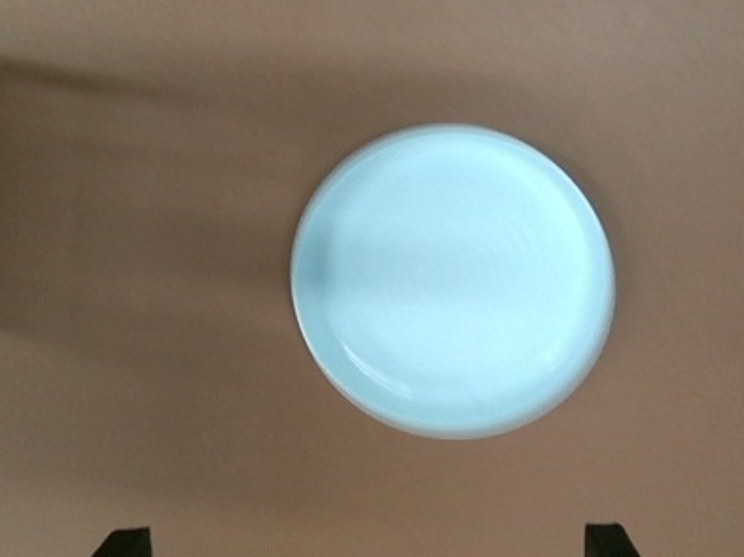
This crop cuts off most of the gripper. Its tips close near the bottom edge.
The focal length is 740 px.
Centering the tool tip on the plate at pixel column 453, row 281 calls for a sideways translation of thirty-five millimetres to the right.
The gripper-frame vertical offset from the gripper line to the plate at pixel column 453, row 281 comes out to twenty-two millimetres up.
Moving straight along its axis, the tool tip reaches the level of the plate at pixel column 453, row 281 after two hundred seventy-seven millimetres.
